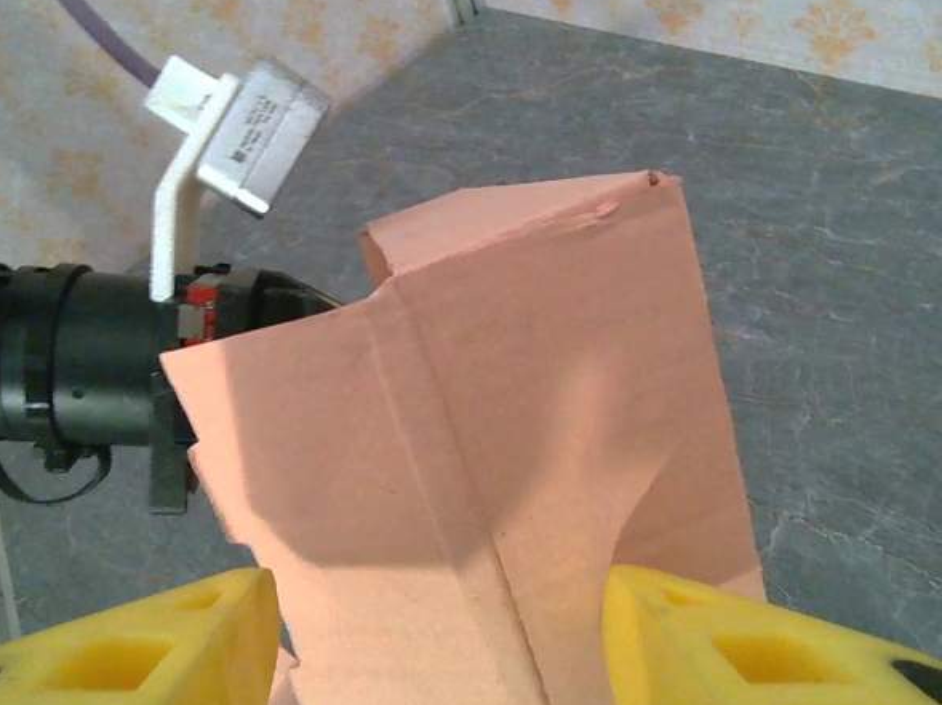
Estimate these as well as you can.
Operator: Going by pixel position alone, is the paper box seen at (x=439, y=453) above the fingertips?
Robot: yes
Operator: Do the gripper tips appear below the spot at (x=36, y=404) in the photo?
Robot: yes
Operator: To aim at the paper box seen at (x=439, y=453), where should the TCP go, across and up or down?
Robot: 0.0 cm to the left, then 2.1 cm up
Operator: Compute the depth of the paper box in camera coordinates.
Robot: around 9.0 cm
